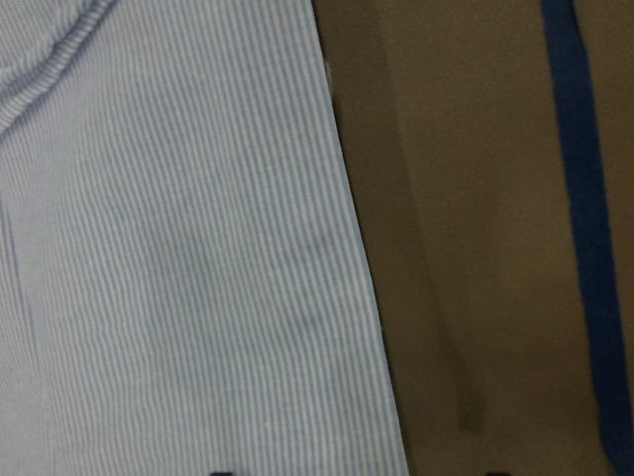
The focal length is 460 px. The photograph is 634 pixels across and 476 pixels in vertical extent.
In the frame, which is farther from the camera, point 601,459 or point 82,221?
point 82,221

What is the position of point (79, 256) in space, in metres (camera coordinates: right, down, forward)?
(-0.098, 0.008, 0.189)

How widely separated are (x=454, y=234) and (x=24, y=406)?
0.729 feet

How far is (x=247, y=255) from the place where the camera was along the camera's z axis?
16.6cm

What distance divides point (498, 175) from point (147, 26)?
0.421 ft

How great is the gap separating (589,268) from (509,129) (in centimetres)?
4.7

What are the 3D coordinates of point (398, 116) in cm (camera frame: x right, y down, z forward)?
(2.5, -3.8, 14.4)

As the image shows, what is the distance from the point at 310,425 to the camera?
0.17 meters

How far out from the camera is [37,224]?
0.634 feet

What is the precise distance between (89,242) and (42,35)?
0.268ft

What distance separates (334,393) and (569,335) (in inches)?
3.15

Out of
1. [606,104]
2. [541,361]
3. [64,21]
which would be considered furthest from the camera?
[64,21]

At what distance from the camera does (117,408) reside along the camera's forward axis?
20.4 cm

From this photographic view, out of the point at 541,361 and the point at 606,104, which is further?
the point at 541,361

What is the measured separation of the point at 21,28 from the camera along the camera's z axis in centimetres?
17.7

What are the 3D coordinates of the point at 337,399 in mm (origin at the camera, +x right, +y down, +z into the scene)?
(7, 59, 166)

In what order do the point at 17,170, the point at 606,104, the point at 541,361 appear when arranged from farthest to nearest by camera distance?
the point at 17,170 > the point at 541,361 > the point at 606,104

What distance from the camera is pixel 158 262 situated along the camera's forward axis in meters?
0.18

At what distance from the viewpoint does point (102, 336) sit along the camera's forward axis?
197 mm

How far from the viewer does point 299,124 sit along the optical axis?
0.494 feet

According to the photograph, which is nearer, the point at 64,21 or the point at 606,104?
the point at 606,104

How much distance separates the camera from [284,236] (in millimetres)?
159

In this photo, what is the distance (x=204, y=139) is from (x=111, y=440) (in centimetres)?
14.7
